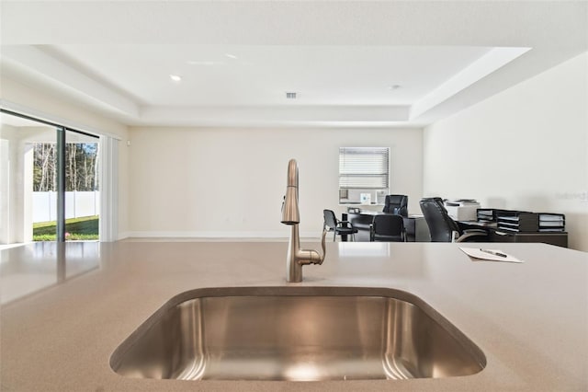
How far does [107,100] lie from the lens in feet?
16.8

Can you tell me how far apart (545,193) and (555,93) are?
1209mm

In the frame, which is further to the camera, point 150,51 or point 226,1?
point 150,51

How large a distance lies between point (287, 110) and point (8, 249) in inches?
221

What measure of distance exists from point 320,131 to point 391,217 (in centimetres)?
348

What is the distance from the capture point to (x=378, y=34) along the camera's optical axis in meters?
2.76

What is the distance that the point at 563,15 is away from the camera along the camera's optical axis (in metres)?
2.46

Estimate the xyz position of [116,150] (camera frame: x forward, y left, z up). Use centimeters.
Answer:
(660, 400, 102)

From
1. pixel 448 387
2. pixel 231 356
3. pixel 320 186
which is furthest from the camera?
pixel 320 186

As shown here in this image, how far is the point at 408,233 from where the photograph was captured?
5.12m

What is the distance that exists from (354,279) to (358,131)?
22.1 ft

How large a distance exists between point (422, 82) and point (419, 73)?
0.43 m

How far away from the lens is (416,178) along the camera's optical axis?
7262 mm

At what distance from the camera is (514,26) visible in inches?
103

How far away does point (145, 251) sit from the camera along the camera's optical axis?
4.34 ft

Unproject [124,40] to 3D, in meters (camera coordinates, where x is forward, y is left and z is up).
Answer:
(2.87, 1.66, 1.51)

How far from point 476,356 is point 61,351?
2.36 feet

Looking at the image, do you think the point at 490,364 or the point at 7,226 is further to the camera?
the point at 7,226

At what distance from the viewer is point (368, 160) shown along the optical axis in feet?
24.1

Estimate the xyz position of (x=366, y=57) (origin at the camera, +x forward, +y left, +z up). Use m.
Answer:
(3.90, -0.96, 1.84)

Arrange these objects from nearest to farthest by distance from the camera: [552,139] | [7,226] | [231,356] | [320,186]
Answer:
[231,356] → [552,139] → [7,226] → [320,186]

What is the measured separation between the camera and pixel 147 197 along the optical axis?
730cm

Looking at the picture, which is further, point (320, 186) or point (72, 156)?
point (320, 186)
